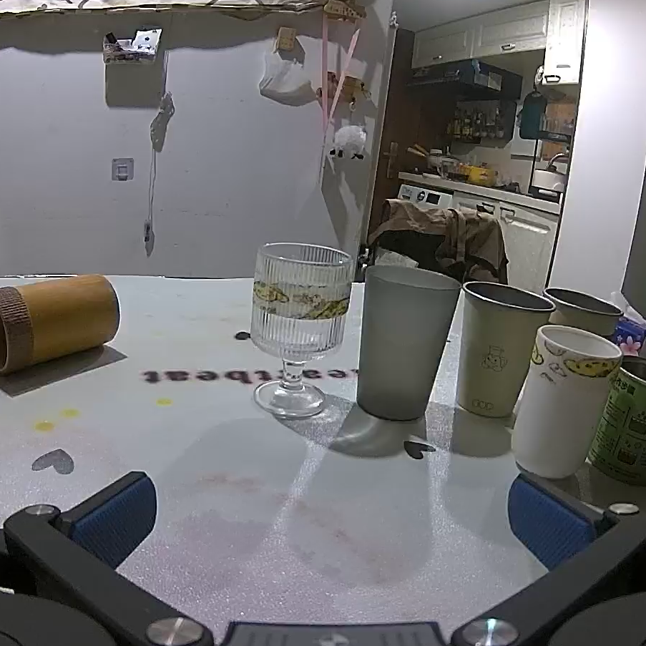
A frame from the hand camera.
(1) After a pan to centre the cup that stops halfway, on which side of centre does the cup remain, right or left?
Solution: right
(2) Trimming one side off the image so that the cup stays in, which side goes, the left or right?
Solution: left
